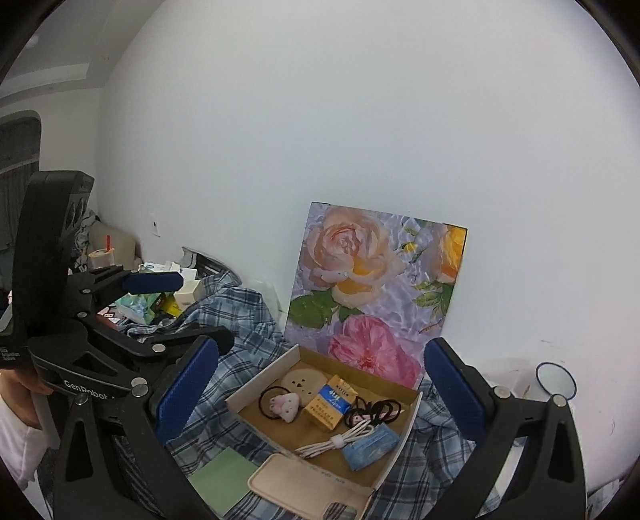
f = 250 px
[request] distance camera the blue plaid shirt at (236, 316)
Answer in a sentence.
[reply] The range from the camera to the blue plaid shirt at (236, 316) is 51.4 cm.
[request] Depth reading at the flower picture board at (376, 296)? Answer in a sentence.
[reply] The flower picture board at (376, 296) sits 40.7 cm from the camera.
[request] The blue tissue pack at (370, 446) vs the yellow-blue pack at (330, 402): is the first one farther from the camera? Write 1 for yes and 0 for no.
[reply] 0
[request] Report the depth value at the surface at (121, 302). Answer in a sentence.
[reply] The surface at (121, 302) sits 42.8 cm from the camera.
